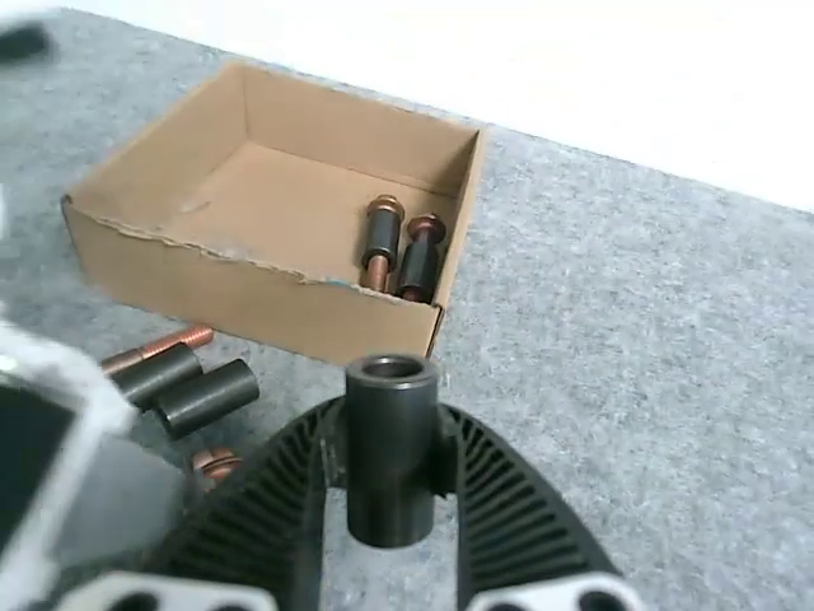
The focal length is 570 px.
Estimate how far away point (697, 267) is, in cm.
35.3
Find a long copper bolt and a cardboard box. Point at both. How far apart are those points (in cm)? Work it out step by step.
Long copper bolt: at (196, 336), depth ~ 23.9 cm
Cardboard box: at (221, 222), depth ~ 29.9 cm
Offset in the image plane ~ 5.7 cm
Depth offset = 29.9 - 23.9 = 6.0 cm
Total distance = sqrt(offset in the image plane**2 + depth offset**2) = sqrt(5.7**2 + 6.0**2) = 8.3 cm
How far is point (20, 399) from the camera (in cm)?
9.2
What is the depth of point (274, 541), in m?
0.083
